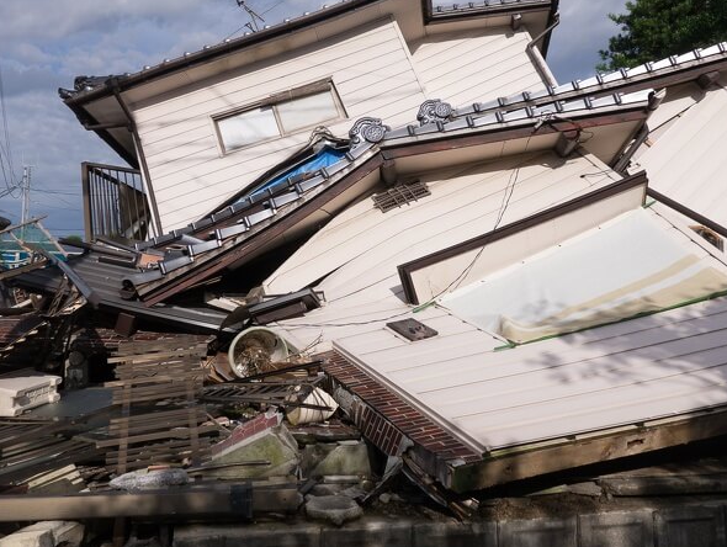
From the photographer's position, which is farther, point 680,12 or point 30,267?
point 680,12

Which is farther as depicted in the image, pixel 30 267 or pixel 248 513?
pixel 30 267

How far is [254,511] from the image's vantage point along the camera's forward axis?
15.5ft

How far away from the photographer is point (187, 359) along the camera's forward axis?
25.1 ft

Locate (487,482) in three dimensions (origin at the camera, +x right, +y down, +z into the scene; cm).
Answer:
(86, 143, 431)

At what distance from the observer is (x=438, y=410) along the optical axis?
16.6ft

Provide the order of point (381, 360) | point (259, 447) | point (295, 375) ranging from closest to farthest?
point (259, 447)
point (381, 360)
point (295, 375)

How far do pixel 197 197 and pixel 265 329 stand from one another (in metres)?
5.59

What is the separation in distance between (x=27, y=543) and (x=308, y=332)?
4.10 metres

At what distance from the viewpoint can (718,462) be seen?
17.2 ft

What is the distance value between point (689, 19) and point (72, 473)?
75.8ft

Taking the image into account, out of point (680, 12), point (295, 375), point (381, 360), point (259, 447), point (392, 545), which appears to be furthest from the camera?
point (680, 12)

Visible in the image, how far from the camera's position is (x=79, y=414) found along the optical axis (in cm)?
758

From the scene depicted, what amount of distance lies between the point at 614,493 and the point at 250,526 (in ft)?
9.12

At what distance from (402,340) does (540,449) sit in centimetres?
271

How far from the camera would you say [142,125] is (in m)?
13.0

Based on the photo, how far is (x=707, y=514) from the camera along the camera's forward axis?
470 centimetres

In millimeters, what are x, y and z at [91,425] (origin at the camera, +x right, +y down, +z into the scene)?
(-2944, 1643, 7026)

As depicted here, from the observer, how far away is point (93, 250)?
1077 centimetres

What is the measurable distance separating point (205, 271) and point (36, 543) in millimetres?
4831

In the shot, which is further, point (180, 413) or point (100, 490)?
point (180, 413)

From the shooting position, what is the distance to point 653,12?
881 inches

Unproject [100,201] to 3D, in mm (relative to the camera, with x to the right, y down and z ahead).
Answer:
(-5981, -1662, 14438)
